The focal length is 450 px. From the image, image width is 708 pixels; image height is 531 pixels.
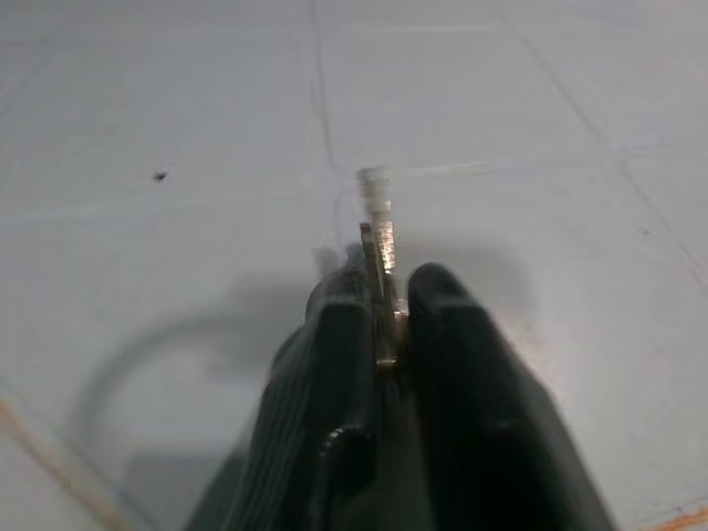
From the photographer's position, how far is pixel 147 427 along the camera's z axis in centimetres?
8.9

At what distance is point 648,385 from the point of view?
0.102 meters

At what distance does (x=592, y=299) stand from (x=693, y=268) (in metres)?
0.038

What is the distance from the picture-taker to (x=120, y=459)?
0.278 ft

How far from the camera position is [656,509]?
0.083 m

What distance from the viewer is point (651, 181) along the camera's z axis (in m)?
0.157

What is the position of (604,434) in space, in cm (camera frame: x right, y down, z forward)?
(5.2, 3.6, 9.3)

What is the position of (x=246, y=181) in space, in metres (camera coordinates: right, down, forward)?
(-0.034, -0.024, 0.139)

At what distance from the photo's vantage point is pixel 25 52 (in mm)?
178

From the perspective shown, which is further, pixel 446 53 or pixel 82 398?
pixel 446 53

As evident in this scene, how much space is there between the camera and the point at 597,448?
91 mm

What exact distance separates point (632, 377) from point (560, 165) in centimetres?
8.4

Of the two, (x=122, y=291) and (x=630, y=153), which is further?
(x=630, y=153)

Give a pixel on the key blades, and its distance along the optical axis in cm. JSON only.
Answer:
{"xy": [378, 232], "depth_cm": 12.7}

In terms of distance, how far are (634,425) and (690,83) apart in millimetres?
200

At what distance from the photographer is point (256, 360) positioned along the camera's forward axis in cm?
9.9

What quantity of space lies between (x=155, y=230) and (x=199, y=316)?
33 mm

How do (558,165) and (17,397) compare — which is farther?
(558,165)
